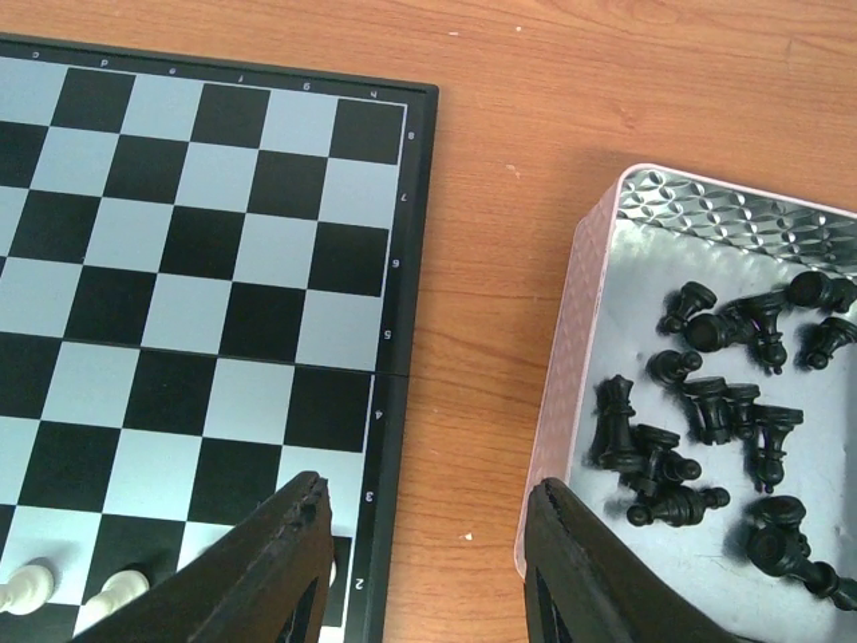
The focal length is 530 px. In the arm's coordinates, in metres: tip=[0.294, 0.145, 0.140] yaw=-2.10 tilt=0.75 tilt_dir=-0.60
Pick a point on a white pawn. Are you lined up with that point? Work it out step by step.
White pawn: at (28, 590)
Going straight down, the gripper lands at: (418, 477)
Gap right in the picture ~ -0.137 m
Gap up in the picture ~ -0.036 m
Picture right, in the arm's axes = (cos(yaw), sin(yaw)) = (cos(-2.10), sin(-2.10)) = (-0.505, -0.863)
Picture up, in the arm's axes = (-sin(yaw), cos(yaw)) = (0.863, -0.505)
Move = gap right * picture right + gap up * picture up = -0.137 * (-0.505, -0.863) + (-0.036) * (0.863, -0.505) = (0.038, 0.136) m
Goal = tip + move = (0.294, 0.145) + (0.038, 0.136) = (0.332, 0.281) m
Distance to move = sqrt(0.038**2 + 0.136**2) = 0.141 m
Lined up (within 0.02 m)? 0.141 >= 0.02, so no
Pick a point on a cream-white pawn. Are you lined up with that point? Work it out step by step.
Cream-white pawn: at (129, 583)
Going straight down, the gripper lands at: (418, 477)
Gap right in the picture ~ -0.105 m
Gap up in the picture ~ -0.036 m
Picture right, in the arm's axes = (cos(yaw), sin(yaw)) = (cos(-2.10), sin(-2.10)) = (-0.505, -0.863)
Picture up, in the arm's axes = (-sin(yaw), cos(yaw)) = (0.863, -0.505)
Move = gap right * picture right + gap up * picture up = -0.105 * (-0.505, -0.863) + (-0.036) * (0.863, -0.505) = (0.022, 0.109) m
Goal = tip + move = (0.294, 0.145) + (0.022, 0.109) = (0.316, 0.254) m
Distance to move = sqrt(0.022**2 + 0.109**2) = 0.111 m
Lined up (within 0.02 m)? 0.111 >= 0.02, so no
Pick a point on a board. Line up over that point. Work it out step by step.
Board: at (212, 220)
Going straight down, the gripper lands at: (418, 477)
Gap right in the picture ~ -0.090 m
Gap up in the picture ~ 0.108 m
Picture right, in the arm's axes = (cos(yaw), sin(yaw)) = (cos(-2.10), sin(-2.10)) = (-0.505, -0.863)
Picture up, in the arm's axes = (-sin(yaw), cos(yaw)) = (0.863, -0.505)
Move = gap right * picture right + gap up * picture up = -0.090 * (-0.505, -0.863) + 0.108 * (0.863, -0.505) = (0.139, 0.023) m
Goal = tip + move = (0.294, 0.145) + (0.139, 0.023) = (0.433, 0.168) m
Distance to move = sqrt(0.139**2 + 0.023**2) = 0.141 m
Already lined up (within 0.02 m)? 0.141 >= 0.02, so no
